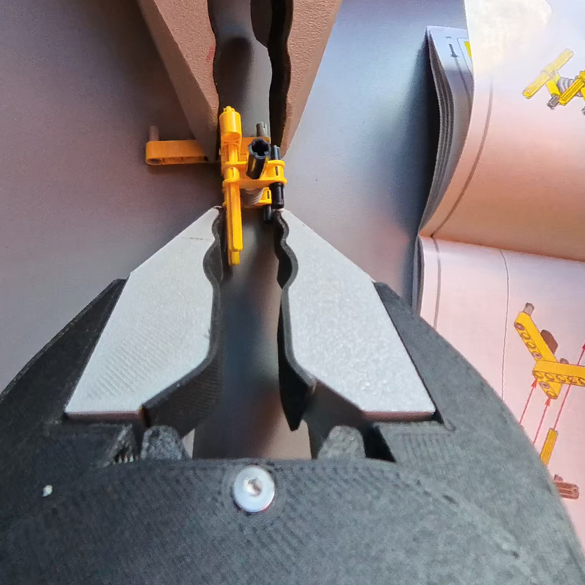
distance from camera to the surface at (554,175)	0.141 m
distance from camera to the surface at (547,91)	0.135 m
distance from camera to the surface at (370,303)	0.092 m
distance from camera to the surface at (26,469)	0.055 m
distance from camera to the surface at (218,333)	0.080 m
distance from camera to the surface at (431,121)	0.171 m
